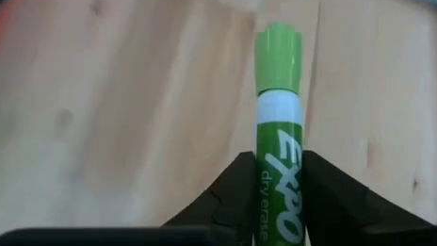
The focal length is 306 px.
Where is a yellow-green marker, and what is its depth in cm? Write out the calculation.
Position in the image: (278, 188)
Edge pixels: (256, 152), (303, 152)
Size in the image = 303 - 256 = 47 px
Actual size ~ 1.4 cm
Distance = focal length * actual size / size in the image = 306 * 1.4 / 47 = 9.1 cm
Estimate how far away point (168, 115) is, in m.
0.180
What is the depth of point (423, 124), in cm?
20.8
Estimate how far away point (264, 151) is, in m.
0.094
